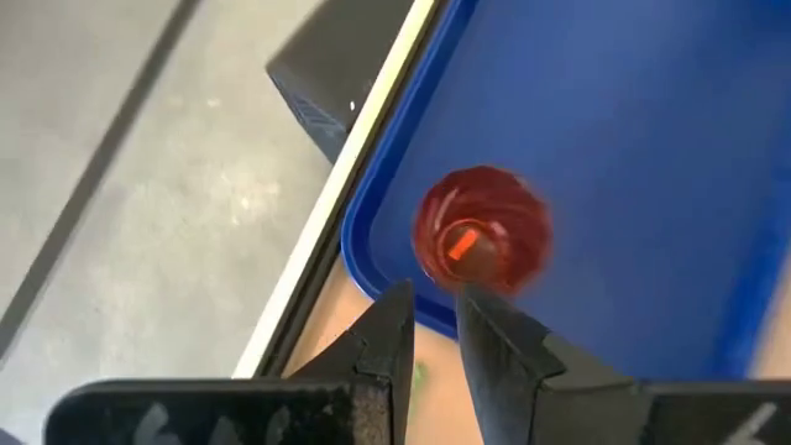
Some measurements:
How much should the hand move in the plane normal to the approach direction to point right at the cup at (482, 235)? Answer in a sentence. Move 4.4 cm to the right and 4.0 cm down.
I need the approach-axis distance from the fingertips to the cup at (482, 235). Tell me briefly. Looks like 15.1 cm.
